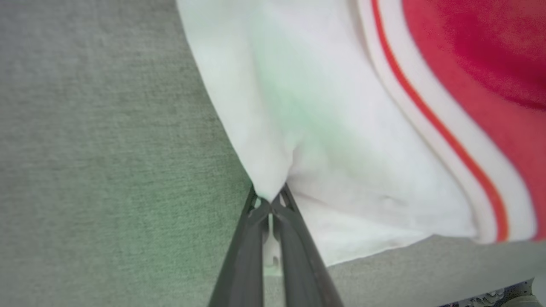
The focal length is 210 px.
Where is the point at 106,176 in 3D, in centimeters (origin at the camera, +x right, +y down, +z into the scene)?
(-6.9, 1.2, 8.6)

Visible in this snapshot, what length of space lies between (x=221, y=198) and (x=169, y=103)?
0.047 meters

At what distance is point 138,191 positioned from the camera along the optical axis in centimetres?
9.1

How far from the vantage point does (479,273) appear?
149 mm

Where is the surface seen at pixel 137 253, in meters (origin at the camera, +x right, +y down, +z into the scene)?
(-0.064, 0.050, 0.098)

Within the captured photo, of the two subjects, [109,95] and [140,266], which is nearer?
[109,95]

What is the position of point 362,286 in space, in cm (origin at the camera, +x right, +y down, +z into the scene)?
(6.0, 9.1, 13.6)

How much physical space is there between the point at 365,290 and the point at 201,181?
0.132 metres

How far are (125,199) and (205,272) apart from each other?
0.175ft

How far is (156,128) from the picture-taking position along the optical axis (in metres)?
0.086

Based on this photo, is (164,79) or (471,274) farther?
(471,274)

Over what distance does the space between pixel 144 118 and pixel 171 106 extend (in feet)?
0.038

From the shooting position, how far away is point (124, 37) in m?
0.073

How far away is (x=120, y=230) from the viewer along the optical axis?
0.308ft

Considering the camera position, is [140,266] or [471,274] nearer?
[140,266]

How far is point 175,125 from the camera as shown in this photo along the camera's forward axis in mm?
86

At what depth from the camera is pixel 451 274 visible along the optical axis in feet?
0.473

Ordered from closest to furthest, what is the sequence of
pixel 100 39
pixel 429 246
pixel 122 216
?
pixel 100 39 → pixel 122 216 → pixel 429 246

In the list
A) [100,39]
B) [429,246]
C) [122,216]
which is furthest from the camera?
[429,246]

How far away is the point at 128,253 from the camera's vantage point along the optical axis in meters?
0.097

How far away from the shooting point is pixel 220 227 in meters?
0.102

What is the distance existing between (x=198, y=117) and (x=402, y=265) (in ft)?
0.499

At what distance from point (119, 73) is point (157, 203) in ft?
0.185
